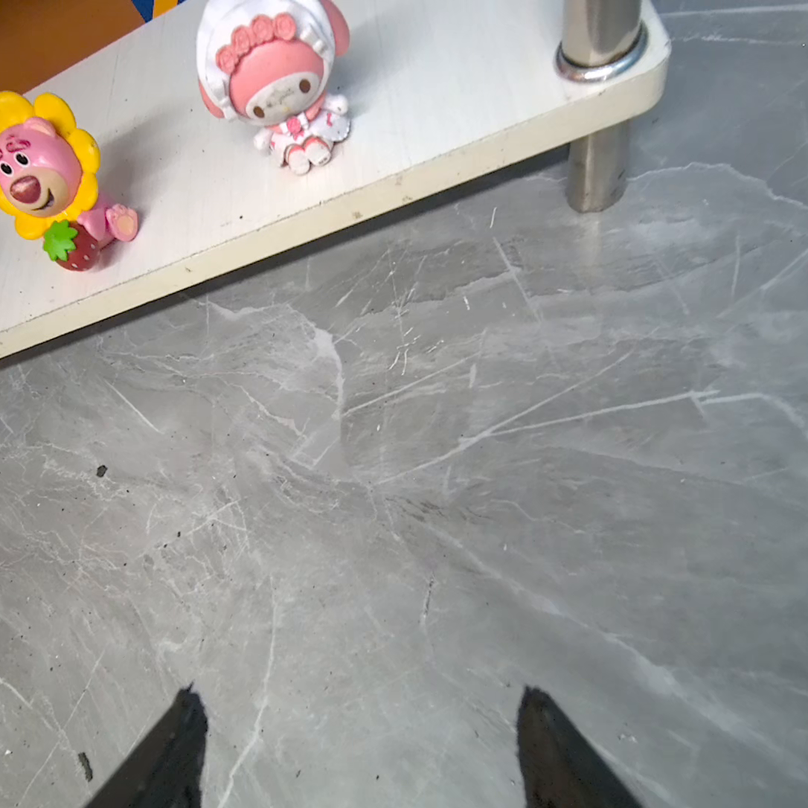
How far is the sunflower-faced figurine near (42, 156) from the fingertips, broken down into sideways, up-down and forward-back? Go 13.2 cm left, 9.0 cm up and 18.0 cm forward.
In the left-right direction, how far is the pink-white figurine near (270, 45) from the fingers? Something like 2.9 cm left.
On the wrist camera, does the arm need to shift up or down to be pointed dead at the pink-white figurine near (270, 45)? Up, in the image.
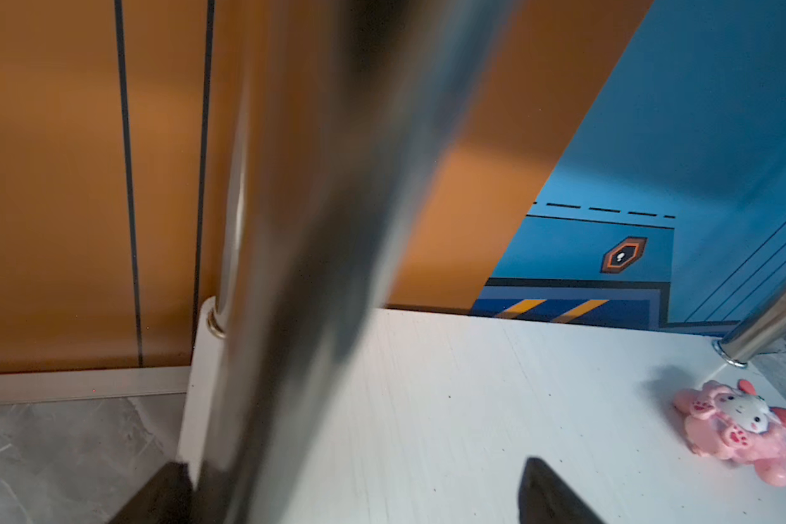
In the left-right direction, how far is the pink toy near (739, 430) from the fingers? Something like 27.2 cm right.
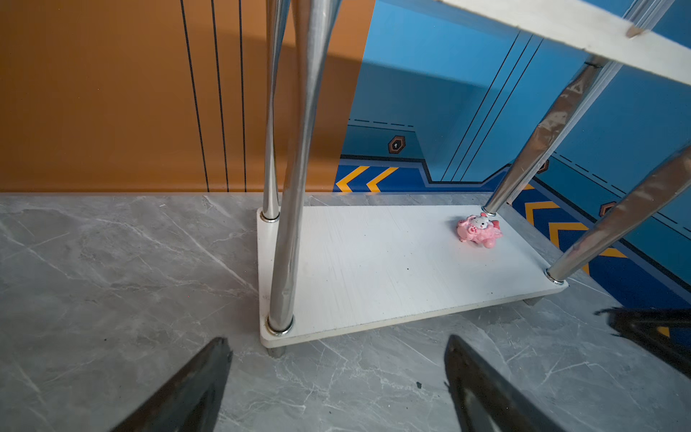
In the left-right direction, how far is the chrome leg near (315, 14) from the fingers? Something like 0.7 cm left.
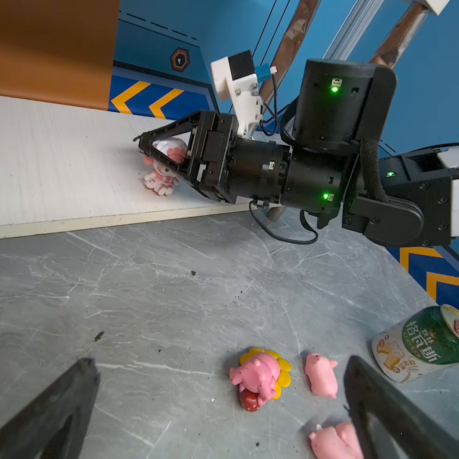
In the left-right direction, how far is the green can near (434, 340) from the fingers? Something like 26.6 cm right.
